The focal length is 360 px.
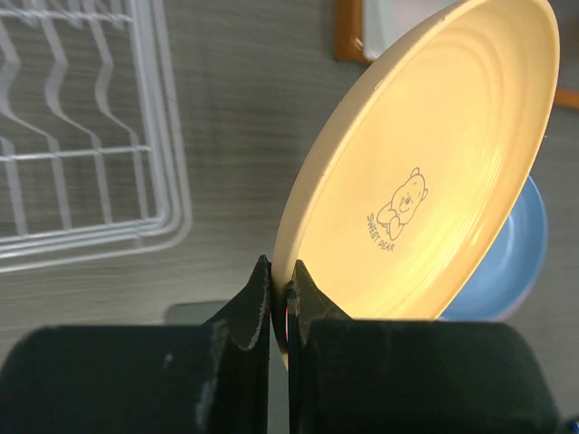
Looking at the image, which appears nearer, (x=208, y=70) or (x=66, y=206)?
(x=66, y=206)

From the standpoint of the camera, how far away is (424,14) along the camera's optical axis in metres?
0.384

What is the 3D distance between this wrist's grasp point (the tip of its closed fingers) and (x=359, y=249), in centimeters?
5.8

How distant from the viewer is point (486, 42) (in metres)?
0.162

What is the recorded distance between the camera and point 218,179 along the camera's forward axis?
34.7cm

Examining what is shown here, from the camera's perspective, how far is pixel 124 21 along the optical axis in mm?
313

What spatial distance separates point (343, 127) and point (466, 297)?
0.389m

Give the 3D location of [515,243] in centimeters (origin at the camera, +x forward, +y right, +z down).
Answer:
(43.4, 27.7, 3.0)

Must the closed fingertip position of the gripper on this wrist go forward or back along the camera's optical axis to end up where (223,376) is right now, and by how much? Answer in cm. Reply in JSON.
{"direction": "back", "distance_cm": 11.3}

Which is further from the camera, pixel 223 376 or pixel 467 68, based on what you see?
pixel 467 68

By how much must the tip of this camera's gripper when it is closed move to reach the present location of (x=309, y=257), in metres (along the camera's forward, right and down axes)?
(0.008, 0.012, -0.001)

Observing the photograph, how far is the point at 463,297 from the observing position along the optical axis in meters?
0.420

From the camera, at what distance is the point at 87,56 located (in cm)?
30.4

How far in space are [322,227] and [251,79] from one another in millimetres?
252

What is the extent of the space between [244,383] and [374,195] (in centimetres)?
14.1

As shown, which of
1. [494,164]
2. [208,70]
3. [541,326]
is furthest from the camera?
[541,326]

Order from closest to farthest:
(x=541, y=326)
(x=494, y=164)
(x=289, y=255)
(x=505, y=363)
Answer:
(x=505, y=363)
(x=289, y=255)
(x=494, y=164)
(x=541, y=326)

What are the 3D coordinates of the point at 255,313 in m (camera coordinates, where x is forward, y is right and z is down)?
(0.085, -0.008, 0.023)

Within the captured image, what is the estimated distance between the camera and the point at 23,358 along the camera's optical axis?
0.105 feet

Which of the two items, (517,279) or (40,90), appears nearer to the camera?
(40,90)

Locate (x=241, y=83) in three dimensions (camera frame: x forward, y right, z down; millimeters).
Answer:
(353, -49, -135)

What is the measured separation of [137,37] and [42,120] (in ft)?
0.360

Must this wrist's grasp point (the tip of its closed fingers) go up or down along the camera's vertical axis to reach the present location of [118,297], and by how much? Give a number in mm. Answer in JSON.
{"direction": "down", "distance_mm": 53}

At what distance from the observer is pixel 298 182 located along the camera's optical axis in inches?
4.52

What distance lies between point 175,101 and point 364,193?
0.771 ft

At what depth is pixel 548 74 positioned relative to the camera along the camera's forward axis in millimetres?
185

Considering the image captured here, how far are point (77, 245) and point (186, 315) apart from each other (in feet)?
0.376
